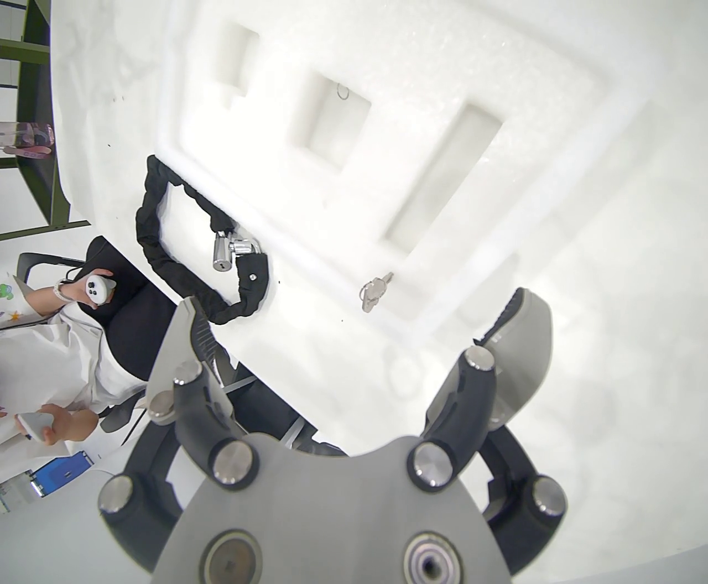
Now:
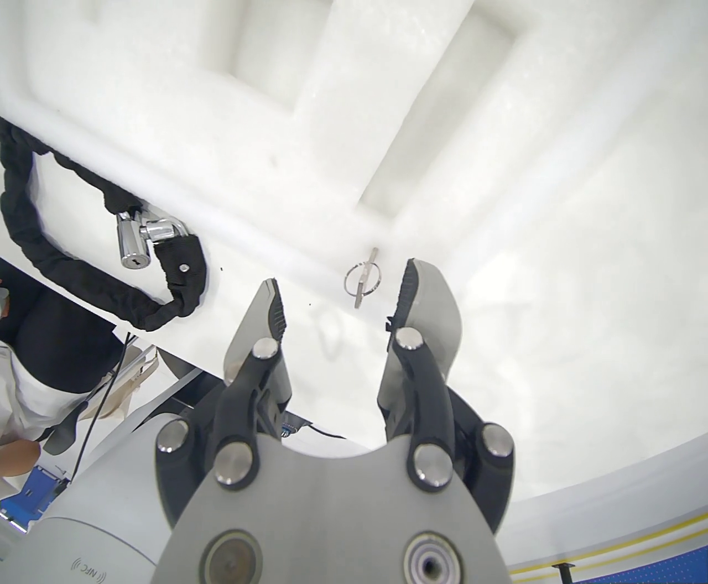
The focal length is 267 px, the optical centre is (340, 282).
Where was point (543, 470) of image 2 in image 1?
[564, 550]
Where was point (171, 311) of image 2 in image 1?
[237, 310]
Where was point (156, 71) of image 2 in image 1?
[261, 142]
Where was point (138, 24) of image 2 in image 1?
[254, 113]
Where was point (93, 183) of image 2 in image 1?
[205, 209]
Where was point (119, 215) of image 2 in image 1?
[218, 233]
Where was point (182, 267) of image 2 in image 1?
[252, 276]
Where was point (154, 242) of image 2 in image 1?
[236, 254]
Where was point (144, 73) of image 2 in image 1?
[253, 143]
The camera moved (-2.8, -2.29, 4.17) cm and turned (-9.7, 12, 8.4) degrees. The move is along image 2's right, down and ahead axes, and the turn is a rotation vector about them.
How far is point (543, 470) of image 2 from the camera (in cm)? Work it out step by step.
Match in image 1: (564, 550)
Lens distortion: too large to triangulate
Depth ≈ 29.9 cm
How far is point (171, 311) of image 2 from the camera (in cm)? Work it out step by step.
Match in image 1: (237, 310)
Lens distortion: small
With the camera's turn undone = (237, 310) rotated by (9.7, -12, -8.4) degrees = (170, 286)
Shift in y = 286 − 311 = -25 px
Pixels from centre = 286 − 282 = 4 px
Depth = (focal length × move down − pixels from centre × move ahead) ÷ shift = (267 × (-2.29) − 4 × 4.17) ÷ (-25) = (-611.43 − 16.68) ÷ (-25) = -628.11 ÷ (-25) = 25.1 cm
